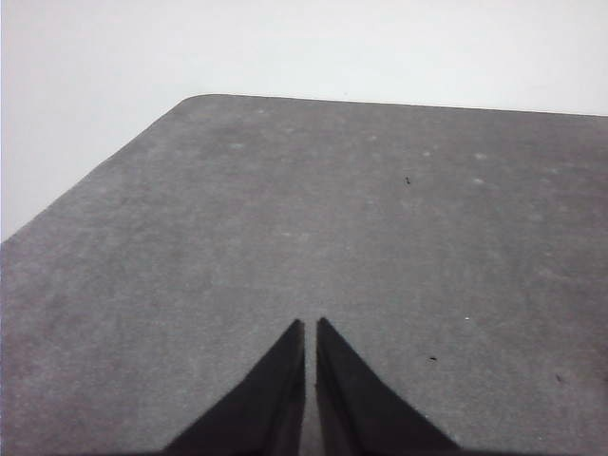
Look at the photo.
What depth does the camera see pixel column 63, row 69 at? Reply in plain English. Around 73 cm.
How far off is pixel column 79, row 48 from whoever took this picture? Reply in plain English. About 71 cm from the camera.
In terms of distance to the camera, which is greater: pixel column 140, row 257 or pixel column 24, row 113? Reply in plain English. Probably pixel column 24, row 113.
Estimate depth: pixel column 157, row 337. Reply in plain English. Around 28 cm.
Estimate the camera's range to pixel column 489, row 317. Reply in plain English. 30 cm, roughly.
